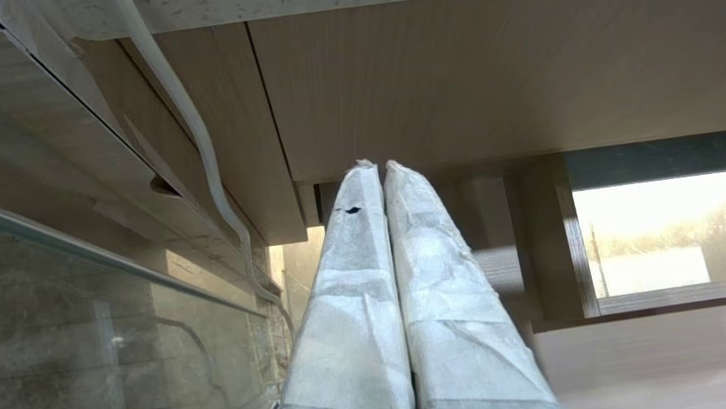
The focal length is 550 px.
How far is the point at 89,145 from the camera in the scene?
0.750ft

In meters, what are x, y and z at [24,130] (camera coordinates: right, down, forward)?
(-0.133, -0.029, 0.204)

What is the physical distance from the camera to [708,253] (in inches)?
29.86

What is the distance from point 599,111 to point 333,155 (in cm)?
20.1

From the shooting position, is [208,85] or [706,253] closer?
[208,85]

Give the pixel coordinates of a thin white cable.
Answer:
(155, 66)

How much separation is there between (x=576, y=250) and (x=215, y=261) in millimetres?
384

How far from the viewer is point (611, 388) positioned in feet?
2.279

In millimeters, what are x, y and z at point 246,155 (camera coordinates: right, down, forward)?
(-85, -34, 386)

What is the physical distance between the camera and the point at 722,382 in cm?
70.7

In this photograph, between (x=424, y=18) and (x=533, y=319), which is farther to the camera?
(x=533, y=319)

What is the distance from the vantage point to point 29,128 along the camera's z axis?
205 mm

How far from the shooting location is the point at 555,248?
646 millimetres

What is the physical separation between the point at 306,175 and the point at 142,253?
159 millimetres

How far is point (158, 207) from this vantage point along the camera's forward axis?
333mm

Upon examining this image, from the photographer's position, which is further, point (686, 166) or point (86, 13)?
point (686, 166)

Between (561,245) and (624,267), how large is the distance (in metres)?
0.174

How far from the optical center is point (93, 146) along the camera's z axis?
22.9cm
